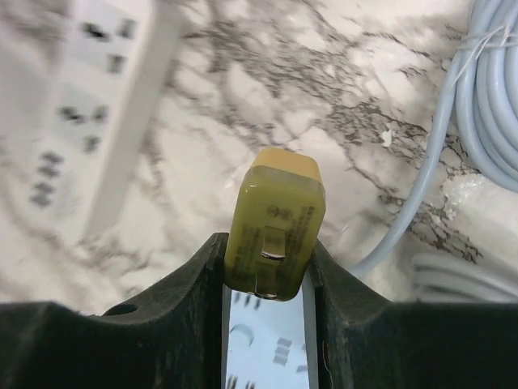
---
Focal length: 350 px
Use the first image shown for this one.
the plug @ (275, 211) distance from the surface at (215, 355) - 4.9 cm
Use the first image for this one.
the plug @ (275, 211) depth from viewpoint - 10.7 cm
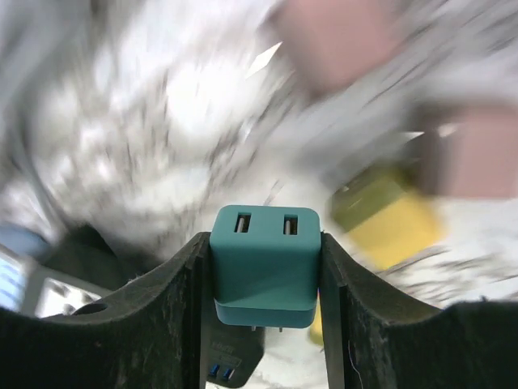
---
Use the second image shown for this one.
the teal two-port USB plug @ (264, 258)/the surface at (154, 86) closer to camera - The teal two-port USB plug @ (264, 258)
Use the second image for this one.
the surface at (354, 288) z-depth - 8.4 cm
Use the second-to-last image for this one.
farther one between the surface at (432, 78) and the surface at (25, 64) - The surface at (25, 64)
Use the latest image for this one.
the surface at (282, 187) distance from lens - 20.6 cm
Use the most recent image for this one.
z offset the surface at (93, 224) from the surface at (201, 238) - 13.8 cm
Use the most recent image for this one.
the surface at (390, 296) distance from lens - 7.8 cm
